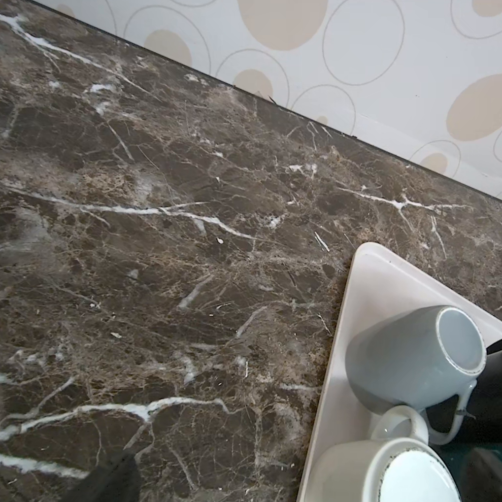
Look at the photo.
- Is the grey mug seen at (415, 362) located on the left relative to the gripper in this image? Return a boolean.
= False
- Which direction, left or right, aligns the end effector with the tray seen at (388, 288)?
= right
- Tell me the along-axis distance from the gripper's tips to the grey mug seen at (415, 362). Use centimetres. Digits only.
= 14.1
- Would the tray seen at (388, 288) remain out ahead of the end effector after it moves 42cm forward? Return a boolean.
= False
